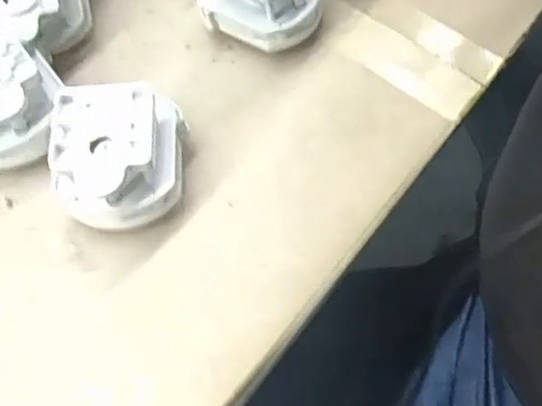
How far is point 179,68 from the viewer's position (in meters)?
0.384

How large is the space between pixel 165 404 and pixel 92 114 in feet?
0.440

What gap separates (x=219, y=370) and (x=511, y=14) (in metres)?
0.265

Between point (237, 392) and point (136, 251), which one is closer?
point (237, 392)

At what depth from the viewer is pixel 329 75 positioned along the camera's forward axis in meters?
0.377

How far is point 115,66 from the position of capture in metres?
0.384

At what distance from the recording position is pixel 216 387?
30.4 cm

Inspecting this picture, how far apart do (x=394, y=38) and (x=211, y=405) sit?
223 mm

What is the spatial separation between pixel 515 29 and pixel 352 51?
0.100m

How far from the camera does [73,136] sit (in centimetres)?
31.2

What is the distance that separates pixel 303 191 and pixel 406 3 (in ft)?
0.453

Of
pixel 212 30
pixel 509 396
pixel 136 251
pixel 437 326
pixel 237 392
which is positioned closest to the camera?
pixel 237 392

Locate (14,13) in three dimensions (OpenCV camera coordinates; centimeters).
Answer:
(-13.0, -9.8, 35.4)

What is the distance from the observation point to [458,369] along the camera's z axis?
17.68 inches

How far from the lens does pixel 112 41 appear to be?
0.389m

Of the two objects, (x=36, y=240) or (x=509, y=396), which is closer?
(x=36, y=240)

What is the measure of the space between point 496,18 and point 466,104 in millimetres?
68

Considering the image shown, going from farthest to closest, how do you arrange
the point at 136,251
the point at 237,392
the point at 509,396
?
the point at 509,396 > the point at 136,251 > the point at 237,392

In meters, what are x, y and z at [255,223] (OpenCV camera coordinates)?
(-0.007, 0.010, 0.344)

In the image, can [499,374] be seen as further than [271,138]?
Yes

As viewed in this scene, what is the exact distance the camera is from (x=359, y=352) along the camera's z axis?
1.682 ft

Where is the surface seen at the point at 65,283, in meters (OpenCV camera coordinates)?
(-0.096, 0.038, 0.334)

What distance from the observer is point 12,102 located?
32.2cm
